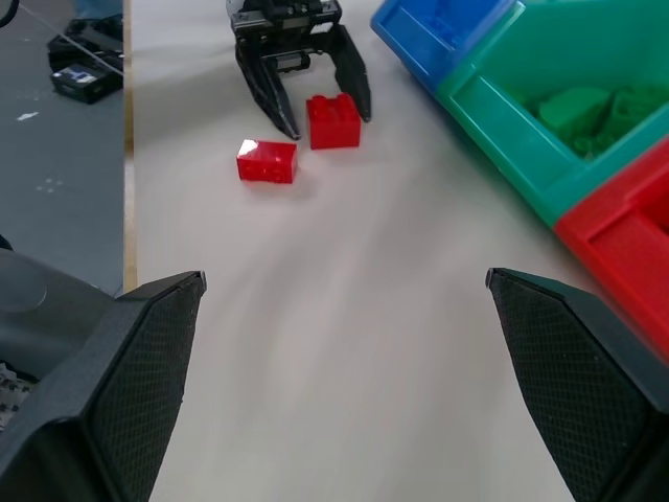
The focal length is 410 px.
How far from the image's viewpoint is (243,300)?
19.8 centimetres

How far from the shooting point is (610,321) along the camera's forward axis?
0.225ft

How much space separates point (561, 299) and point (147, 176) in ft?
0.77

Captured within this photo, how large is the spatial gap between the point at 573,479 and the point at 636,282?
0.396ft

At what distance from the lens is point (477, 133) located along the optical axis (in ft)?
0.75

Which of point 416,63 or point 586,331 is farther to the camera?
point 416,63

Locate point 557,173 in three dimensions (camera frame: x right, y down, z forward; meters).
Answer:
(0.106, -0.036, 0.190)

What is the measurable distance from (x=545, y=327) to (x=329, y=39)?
0.927ft

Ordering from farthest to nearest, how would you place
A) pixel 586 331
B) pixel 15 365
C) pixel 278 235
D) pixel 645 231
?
pixel 15 365 > pixel 278 235 > pixel 645 231 > pixel 586 331

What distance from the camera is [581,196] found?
181mm

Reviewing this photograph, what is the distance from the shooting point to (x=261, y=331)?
188 mm

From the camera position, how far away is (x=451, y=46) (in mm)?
253

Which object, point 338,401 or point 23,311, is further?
point 23,311

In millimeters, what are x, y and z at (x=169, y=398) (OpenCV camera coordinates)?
(-30, 28, 78)

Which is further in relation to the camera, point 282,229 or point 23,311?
point 23,311

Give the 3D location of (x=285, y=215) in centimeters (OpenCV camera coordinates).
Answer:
(-2.4, -1.9, 23.2)

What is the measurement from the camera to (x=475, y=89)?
235 millimetres

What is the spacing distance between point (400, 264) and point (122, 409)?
0.17 m

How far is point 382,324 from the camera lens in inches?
7.49

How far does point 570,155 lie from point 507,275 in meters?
0.12

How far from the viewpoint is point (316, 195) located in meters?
0.24

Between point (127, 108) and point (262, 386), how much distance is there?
0.767 feet

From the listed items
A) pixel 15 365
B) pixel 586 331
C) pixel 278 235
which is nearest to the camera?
pixel 586 331
